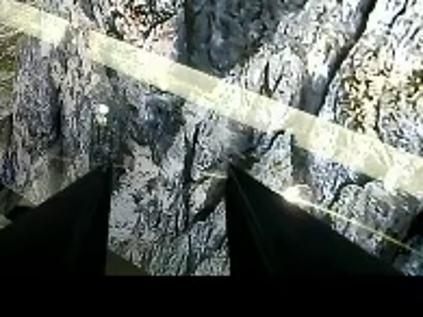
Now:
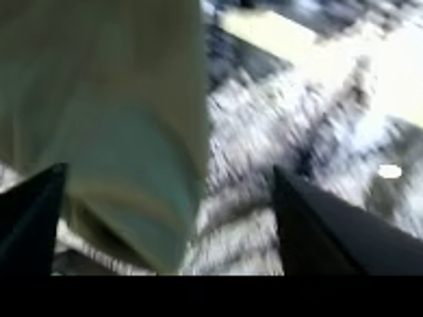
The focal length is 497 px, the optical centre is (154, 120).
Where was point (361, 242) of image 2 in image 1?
on the gripper
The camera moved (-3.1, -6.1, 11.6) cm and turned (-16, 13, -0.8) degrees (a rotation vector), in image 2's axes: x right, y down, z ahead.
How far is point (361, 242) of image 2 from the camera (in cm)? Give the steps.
In image 1: it moves with the camera, so can't triangulate
Depth by eye ≈ 11.2 cm
